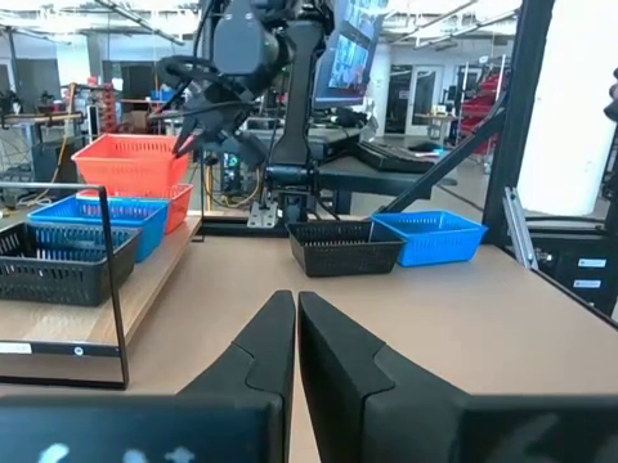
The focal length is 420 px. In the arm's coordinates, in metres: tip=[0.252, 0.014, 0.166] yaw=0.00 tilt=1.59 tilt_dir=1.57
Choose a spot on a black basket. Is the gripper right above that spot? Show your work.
Black basket: pixel (36, 263)
Spot straight below the gripper: below the picture
Gap right in the picture ≈ -0.225 m
Gap up in the picture ≈ 0.273 m
Picture right, in the arm's axes = (cos(yaw), sin(yaw)) = (cos(0.00), sin(0.00)) = (1.000, 0.000)
Picture up, in the arm's axes = (-sin(yaw), cos(yaw)) = (0.000, 1.000)
Move = gap right × picture right + gap up × picture up = -0.225 × (1.000, 0.000) + 0.273 × (0.000, 1.000) = (-0.225, 0.273) m
Target = tip + move = (0.252, 0.014) + (-0.225, 0.273) = (0.027, 0.287) m
Length of the move = √((-0.225)² + 0.273²) = 0.354 m
Lined up (within 0.02 m)? 0.354 ≥ 0.02, so no
